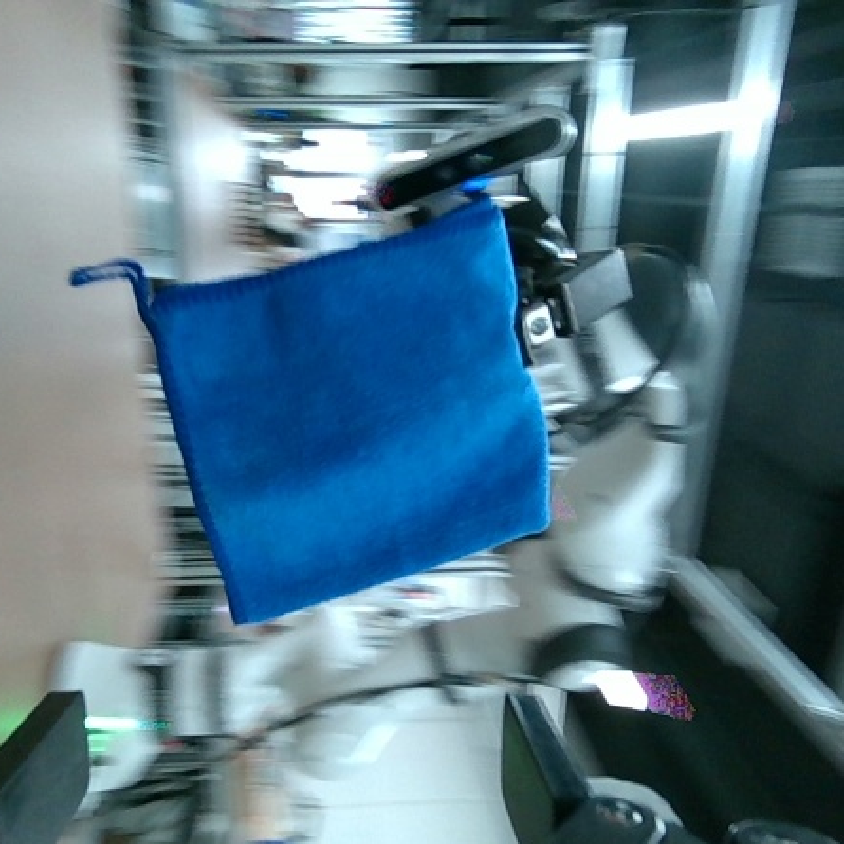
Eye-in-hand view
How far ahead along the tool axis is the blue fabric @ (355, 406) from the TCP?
~13.9 centimeters

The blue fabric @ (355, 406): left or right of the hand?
right

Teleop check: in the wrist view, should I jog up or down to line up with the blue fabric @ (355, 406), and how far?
7.3 centimeters up

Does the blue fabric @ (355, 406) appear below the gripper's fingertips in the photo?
no

